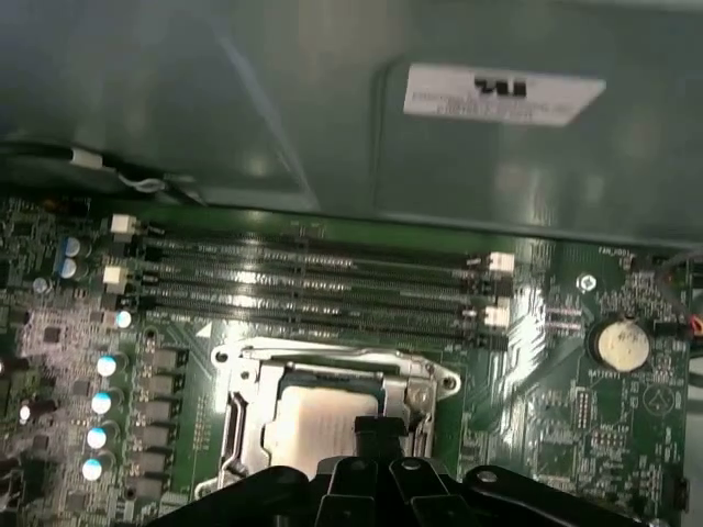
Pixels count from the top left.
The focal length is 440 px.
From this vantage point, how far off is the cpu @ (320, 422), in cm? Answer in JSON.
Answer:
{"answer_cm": 17}
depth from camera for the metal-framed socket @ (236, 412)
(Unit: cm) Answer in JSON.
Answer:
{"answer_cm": 18}
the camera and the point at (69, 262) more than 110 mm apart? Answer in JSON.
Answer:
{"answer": true}
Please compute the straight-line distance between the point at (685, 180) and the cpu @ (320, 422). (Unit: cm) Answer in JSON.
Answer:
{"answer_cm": 14}
